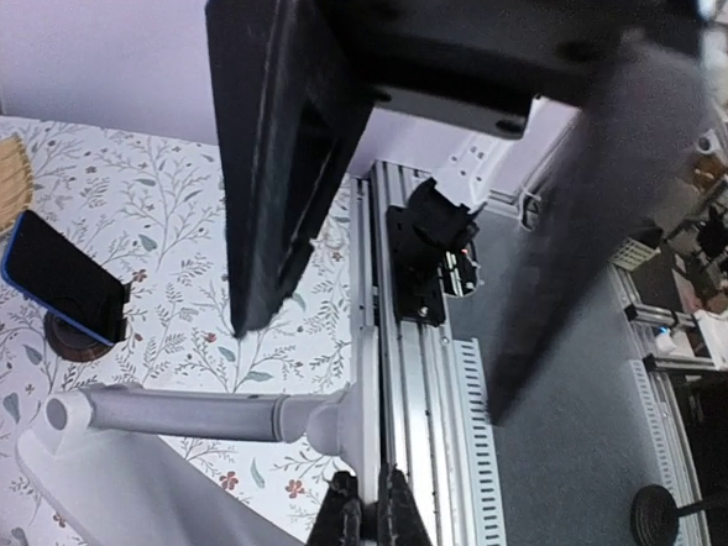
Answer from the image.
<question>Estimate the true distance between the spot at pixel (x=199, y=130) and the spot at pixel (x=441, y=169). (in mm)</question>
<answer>Approximately 414 millimetres.</answer>
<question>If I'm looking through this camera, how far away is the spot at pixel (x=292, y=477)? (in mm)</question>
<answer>Approximately 370 millimetres.</answer>
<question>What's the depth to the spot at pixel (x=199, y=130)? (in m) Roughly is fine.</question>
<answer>Approximately 0.63 metres.</answer>
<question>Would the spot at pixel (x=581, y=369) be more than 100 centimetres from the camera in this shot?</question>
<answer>No.</answer>
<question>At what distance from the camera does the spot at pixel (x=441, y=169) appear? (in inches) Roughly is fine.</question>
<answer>Approximately 18 inches.</answer>
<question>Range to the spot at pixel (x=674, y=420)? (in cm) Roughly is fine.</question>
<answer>Approximately 58 centimetres.</answer>
